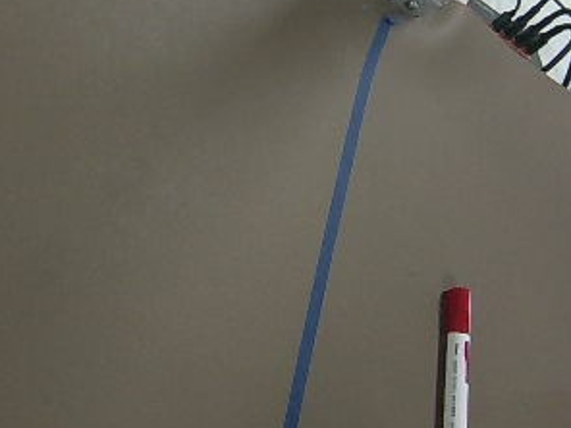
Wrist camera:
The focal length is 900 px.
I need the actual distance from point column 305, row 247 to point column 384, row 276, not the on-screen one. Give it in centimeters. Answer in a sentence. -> Going straight from point column 305, row 247 to point column 384, row 276 covers 6.9 cm.
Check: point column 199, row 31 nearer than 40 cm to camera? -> nope
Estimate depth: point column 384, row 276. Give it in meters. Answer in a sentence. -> Looking through the camera, point column 384, row 276 is about 0.613 m away.
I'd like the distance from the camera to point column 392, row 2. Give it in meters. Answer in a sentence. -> The distance between the lens and point column 392, row 2 is 0.647 m.
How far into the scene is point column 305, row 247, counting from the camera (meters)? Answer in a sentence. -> The estimated depth of point column 305, row 247 from the camera is 0.575 m.
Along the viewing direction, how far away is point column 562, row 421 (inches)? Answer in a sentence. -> From the lens, point column 562, row 421 is about 27.7 in away.
